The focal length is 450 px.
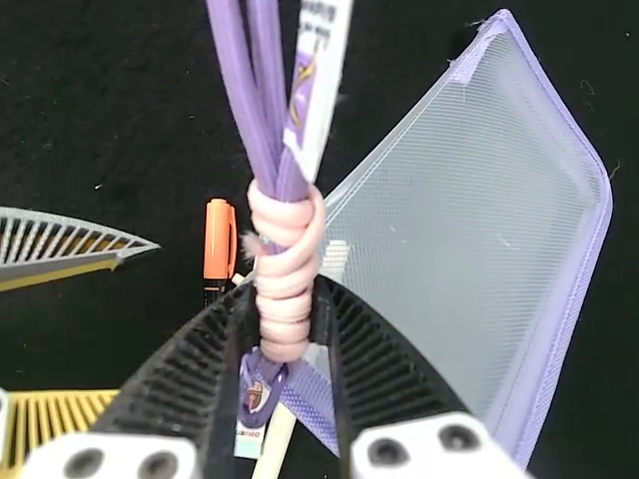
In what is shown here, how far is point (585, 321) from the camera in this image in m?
0.258

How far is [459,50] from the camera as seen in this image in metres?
0.269

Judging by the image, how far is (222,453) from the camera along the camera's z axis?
0.085m

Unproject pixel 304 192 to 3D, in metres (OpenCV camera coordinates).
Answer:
(-0.002, -0.011, 0.108)

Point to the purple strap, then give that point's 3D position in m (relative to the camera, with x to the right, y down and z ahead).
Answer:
(250,90), at (-0.013, -0.031, 0.096)

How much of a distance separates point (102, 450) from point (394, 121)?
0.225 meters

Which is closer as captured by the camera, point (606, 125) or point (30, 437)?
point (30, 437)

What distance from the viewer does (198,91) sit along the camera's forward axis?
24.2 cm

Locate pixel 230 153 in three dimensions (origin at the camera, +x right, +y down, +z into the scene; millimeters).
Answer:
(-45, -45, 244)

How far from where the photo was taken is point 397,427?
3.17 inches

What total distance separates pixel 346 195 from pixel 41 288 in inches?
6.48

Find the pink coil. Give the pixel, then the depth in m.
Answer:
[285,269], 0.116 m

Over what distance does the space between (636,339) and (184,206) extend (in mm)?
265

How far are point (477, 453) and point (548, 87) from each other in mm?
254

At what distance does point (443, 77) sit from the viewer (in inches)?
10.36

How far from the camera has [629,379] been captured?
0.843ft

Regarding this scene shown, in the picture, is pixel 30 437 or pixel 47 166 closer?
pixel 30 437

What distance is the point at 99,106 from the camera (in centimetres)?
23.6
